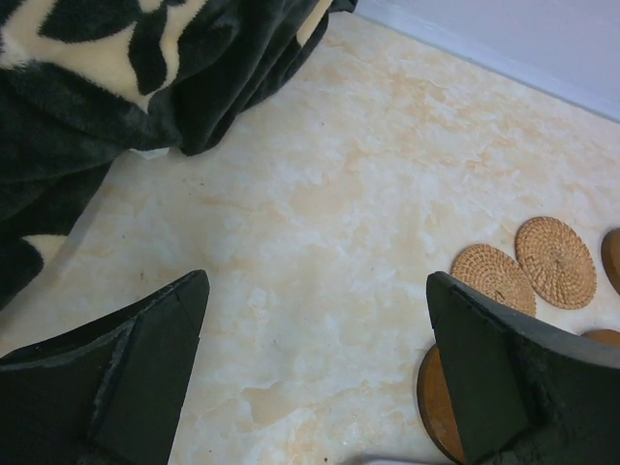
For this photo, is the spot at pixel [40, 129] or the spot at pixel [462, 181] closer to the camera? Tell me briefly.
I'd say the spot at pixel [40, 129].
For this photo, is the spot at pixel [18, 58] or the spot at pixel [312, 418] closer to the camera? Tell me briefly.
I'd say the spot at pixel [18, 58].
For this photo, is the spot at pixel [361, 325] or the spot at pixel [248, 22] closer to the camera? Tell me briefly.
I'd say the spot at pixel [248, 22].
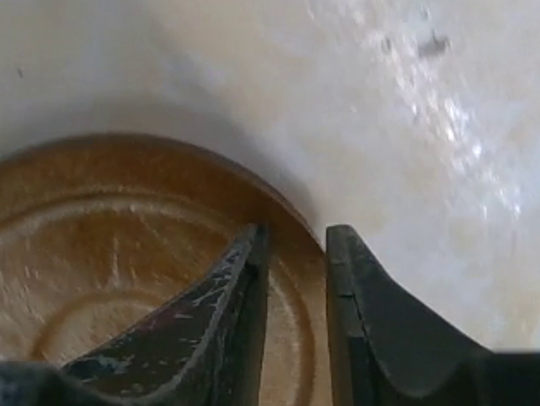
For this photo, is the spot at pixel [152, 320] or the spot at pixel [449, 113] closer to the camera? Tell me briefly.
I'd say the spot at pixel [152, 320].
For this photo, is the spot at pixel [316, 325] or the spot at pixel [219, 285] closer to the camera? Tell me briefly.
I'd say the spot at pixel [219, 285].
